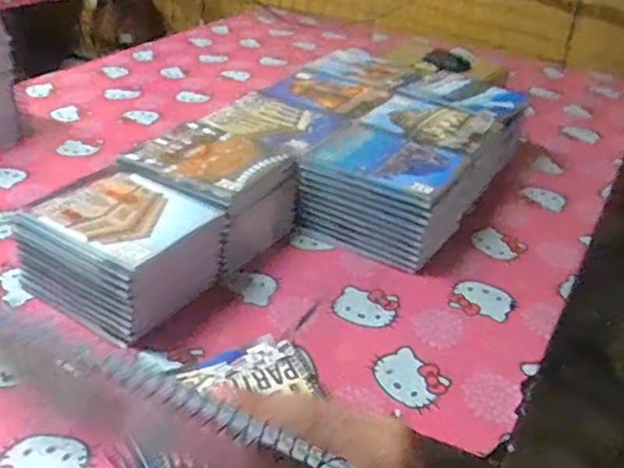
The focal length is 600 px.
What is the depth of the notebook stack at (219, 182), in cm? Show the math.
Edge pixels: (175, 127), (281, 238)
Real size ≈ 21.8 cm
Apparent size = √((281 − 175)² + (238 − 127)²) = 153 px
Depth = focal length × real size / apparent size = 600 × 21.8 / 153 = 85.5 cm
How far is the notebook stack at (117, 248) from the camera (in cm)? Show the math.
Edge pixels: (11, 222), (224, 222)
Real size ≈ 26.3 cm
Apparent size = 224 − 11 = 213 px
Depth = focal length × real size / apparent size = 600 × 26.3 / 213 = 74.1 cm
